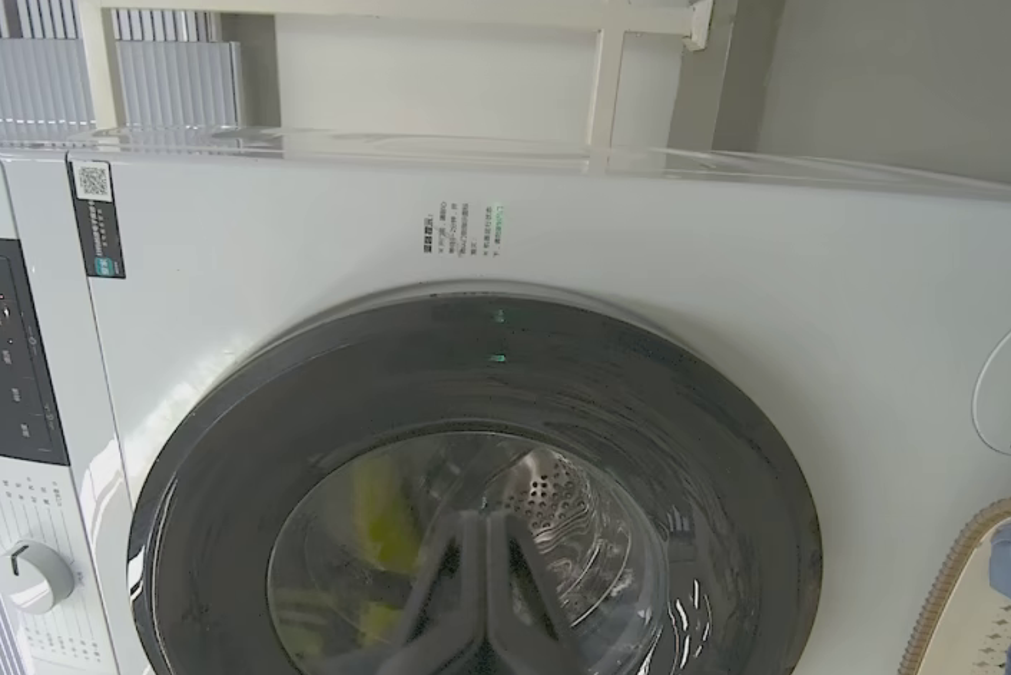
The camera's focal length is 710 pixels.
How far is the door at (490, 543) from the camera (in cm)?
44.1
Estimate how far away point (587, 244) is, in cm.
40.1
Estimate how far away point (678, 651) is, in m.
0.51
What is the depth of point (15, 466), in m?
0.47
